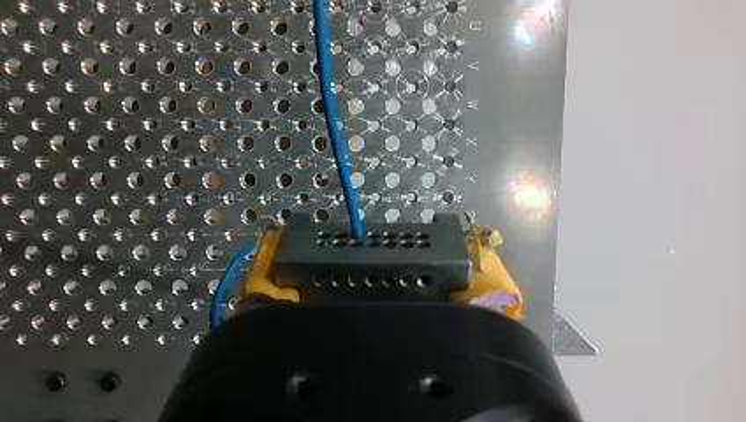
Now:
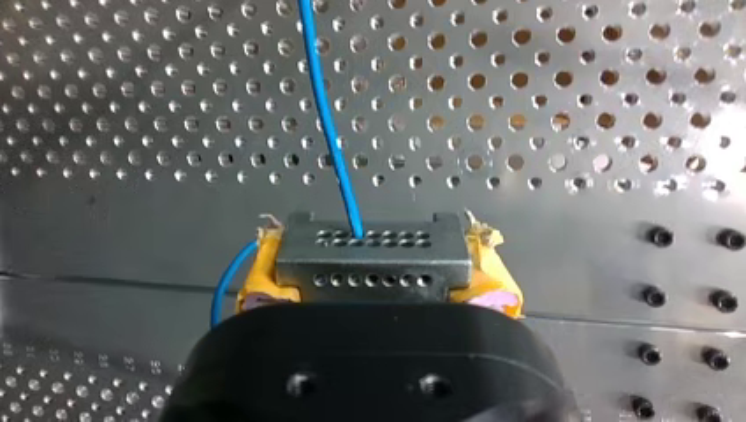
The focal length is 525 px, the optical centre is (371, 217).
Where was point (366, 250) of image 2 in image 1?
moved
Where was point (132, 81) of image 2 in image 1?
out of view
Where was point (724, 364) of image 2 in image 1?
out of view
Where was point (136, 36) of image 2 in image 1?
out of view
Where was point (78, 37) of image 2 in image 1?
out of view
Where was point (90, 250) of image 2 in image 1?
out of view
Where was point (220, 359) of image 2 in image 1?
on the gripper
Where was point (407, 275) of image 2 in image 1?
moved
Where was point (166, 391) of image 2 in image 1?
out of view
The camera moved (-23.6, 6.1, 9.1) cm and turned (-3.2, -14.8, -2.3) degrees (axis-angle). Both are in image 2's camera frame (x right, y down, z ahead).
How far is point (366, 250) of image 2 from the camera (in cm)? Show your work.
In image 1: it moved, so can't triangulate
Estimated depth ≈ 11.7 cm
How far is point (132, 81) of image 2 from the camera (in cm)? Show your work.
In image 1: out of view, so can't triangulate
Estimated depth ≈ 30.6 cm
